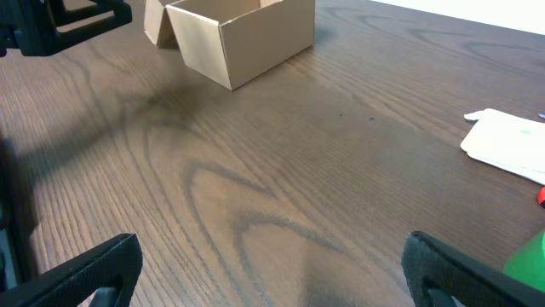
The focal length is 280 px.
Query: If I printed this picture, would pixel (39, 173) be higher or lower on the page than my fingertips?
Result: higher
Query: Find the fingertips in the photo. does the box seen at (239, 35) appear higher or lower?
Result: higher
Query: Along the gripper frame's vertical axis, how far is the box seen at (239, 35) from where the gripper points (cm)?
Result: up by 6.0
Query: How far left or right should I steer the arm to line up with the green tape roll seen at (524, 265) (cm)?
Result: right by 17.3
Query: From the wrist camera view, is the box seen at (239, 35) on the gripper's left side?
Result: yes
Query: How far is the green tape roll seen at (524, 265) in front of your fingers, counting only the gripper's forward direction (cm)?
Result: 6.8
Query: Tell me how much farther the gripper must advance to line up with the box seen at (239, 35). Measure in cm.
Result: 32.8
